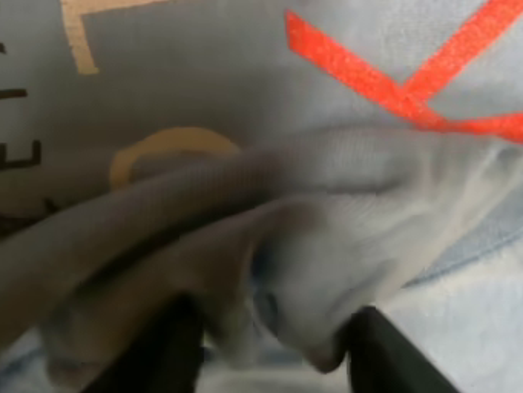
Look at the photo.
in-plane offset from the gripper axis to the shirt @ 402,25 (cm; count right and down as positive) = [3, -5]
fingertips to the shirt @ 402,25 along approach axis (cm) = 4
